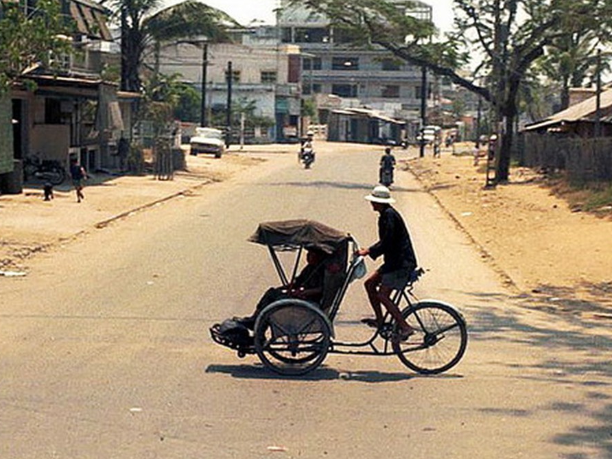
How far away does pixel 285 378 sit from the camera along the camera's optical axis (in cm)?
1119

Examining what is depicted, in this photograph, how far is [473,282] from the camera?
20299mm

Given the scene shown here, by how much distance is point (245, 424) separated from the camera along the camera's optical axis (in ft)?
30.0

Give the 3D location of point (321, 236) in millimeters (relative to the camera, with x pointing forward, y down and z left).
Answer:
(11312, 61, -137)

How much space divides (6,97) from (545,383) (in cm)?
1788

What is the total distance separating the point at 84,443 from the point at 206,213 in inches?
988

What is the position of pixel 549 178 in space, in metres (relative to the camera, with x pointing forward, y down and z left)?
(45.56, -1.82, -8.72)

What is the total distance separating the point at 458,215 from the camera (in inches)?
1394

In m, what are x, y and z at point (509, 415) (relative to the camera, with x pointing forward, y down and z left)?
(9.70, 1.42, -1.55)

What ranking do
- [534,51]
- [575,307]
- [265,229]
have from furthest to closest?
1. [534,51]
2. [575,307]
3. [265,229]

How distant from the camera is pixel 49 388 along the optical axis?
33.7 feet

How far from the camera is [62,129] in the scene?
43503 millimetres

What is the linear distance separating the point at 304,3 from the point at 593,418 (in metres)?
41.1

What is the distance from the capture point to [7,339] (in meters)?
13.0

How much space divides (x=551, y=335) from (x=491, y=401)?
4634 millimetres

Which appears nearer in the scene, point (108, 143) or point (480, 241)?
point (480, 241)

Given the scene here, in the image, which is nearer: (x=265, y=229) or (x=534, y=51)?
(x=265, y=229)

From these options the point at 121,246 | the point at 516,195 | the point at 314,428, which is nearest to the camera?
the point at 314,428

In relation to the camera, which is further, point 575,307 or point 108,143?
point 108,143

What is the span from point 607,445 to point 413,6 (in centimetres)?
4429

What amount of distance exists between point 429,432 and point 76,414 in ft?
8.39

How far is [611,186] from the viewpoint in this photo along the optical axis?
33.9 metres

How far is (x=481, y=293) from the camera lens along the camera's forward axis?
742 inches
